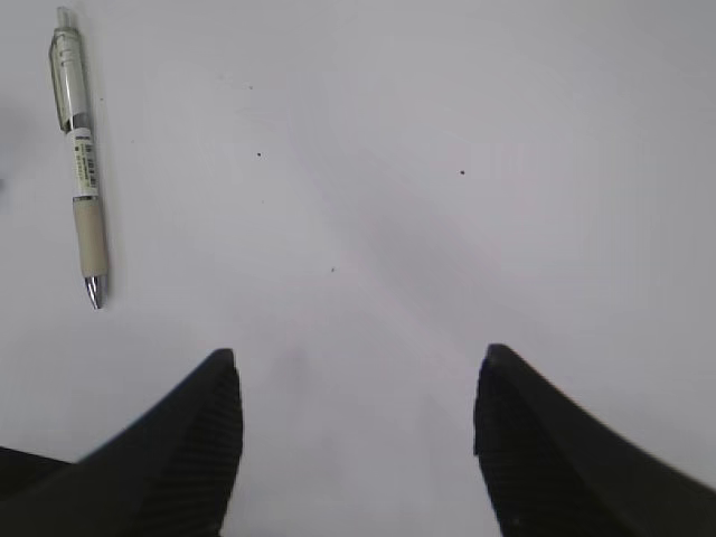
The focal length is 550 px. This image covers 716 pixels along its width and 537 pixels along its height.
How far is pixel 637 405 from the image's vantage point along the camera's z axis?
0.271m

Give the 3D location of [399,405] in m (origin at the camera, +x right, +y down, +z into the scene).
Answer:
(0.020, 0.079, 0.275)

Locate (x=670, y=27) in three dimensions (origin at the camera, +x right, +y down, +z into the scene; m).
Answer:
(0.150, -0.107, 0.268)

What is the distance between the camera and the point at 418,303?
274 millimetres

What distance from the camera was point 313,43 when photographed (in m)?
0.275

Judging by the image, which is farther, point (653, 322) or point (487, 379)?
point (653, 322)

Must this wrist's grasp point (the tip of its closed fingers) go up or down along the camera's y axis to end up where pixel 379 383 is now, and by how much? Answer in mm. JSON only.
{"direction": "down", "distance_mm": 42}

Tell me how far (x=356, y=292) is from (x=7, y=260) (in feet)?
0.586

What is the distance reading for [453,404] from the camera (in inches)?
10.79

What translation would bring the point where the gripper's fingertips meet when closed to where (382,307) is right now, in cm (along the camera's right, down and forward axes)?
(1.2, 0.4, 15.4)

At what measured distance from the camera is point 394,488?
27.6 cm

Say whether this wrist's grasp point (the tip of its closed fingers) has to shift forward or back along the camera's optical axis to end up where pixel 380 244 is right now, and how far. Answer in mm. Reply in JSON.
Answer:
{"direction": "forward", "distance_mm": 154}

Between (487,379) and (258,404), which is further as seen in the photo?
(258,404)

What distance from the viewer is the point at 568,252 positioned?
0.890ft

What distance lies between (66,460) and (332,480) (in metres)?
0.136

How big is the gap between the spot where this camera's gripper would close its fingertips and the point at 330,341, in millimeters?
157

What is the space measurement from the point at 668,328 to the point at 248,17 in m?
0.257

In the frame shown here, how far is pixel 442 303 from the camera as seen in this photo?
27.4 cm

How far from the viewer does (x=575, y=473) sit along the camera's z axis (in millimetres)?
73

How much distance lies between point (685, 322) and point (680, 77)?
0.119 metres

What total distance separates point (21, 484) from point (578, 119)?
1.105 ft

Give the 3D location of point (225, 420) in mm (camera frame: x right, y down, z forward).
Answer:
(-26, 33, 106)

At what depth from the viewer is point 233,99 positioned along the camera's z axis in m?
0.277

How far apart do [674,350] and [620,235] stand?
0.062 metres

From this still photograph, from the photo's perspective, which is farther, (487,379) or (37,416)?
(37,416)
